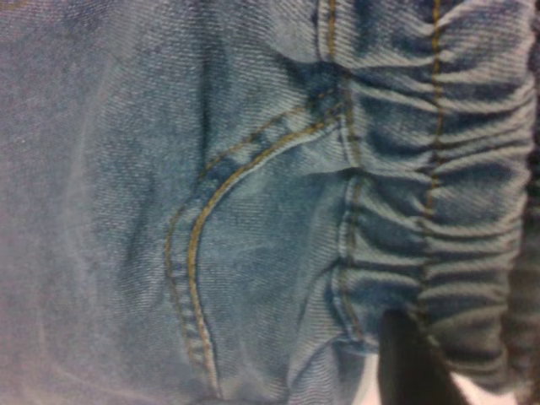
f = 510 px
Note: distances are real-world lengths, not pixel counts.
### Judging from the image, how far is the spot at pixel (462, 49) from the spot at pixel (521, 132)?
0.9 in.

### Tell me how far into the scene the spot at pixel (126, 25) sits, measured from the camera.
5.2 in.

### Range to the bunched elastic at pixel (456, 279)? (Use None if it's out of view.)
4.8 in.

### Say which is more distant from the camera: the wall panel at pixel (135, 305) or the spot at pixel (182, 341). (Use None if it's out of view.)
None

